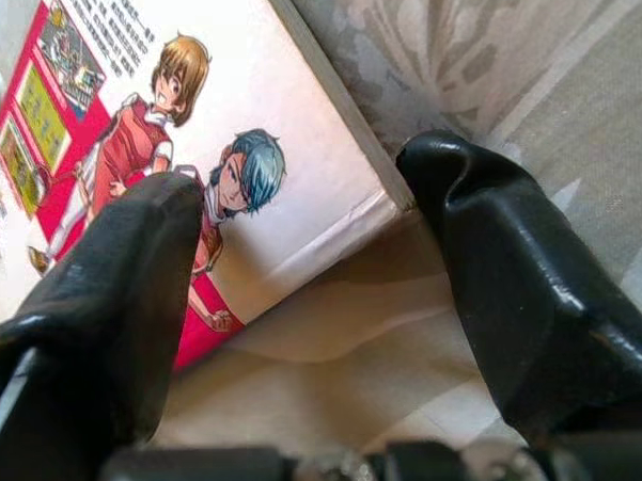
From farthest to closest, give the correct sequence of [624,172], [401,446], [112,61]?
[112,61], [624,172], [401,446]

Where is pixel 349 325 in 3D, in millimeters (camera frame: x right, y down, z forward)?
(6, 20, 99)

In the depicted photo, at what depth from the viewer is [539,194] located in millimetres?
74

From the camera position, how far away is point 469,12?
8.0 centimetres

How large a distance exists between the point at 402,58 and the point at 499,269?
4.7 cm

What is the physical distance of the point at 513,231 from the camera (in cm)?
6.7

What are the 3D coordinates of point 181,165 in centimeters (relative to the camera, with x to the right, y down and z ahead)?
(-3.7, -2.0, 11.3)

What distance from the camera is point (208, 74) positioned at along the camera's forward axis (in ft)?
0.34

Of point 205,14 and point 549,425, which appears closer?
point 549,425

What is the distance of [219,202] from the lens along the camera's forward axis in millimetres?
105

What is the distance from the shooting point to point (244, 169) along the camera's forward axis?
0.329ft

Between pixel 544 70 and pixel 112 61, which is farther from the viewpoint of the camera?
pixel 112 61

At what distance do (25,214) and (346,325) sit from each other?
15.7 cm

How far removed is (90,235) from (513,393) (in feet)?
0.23

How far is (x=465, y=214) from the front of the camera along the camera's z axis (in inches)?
3.09

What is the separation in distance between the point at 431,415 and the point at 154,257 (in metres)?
0.07

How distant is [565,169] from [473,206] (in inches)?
0.69

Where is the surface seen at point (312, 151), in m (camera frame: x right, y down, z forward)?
(-0.002, -0.018, 0.089)

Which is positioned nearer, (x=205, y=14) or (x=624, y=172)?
(x=624, y=172)

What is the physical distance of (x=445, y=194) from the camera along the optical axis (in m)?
0.08

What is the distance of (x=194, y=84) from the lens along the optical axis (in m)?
0.11

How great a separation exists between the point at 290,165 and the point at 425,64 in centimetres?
3.4

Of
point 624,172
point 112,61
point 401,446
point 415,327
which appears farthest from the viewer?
point 112,61
